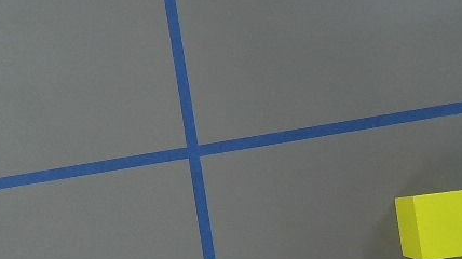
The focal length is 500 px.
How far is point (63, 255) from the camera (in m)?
0.429
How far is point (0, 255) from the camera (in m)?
0.430
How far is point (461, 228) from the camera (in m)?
0.378
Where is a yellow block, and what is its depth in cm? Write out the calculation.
Location: (440, 225)
Edge pixels: (436, 193), (444, 257)
Size in pixels = sqrt((444 - 436)^2 + (257 - 193)^2) = 64 px
Physical size: about 4.8 cm
Depth = focal length * physical size / size in pixels = 500 * 4.8 / 64 = 37.5 cm
